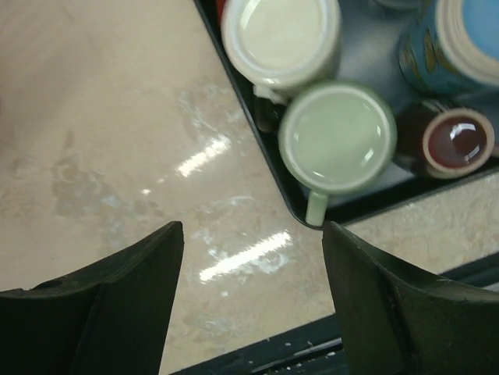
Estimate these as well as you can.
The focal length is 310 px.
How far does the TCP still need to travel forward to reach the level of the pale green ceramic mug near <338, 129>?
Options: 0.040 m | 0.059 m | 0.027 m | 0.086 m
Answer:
0.086 m
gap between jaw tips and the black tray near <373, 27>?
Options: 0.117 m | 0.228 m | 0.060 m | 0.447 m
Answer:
0.228 m
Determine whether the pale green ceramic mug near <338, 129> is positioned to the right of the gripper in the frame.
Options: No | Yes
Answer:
Yes
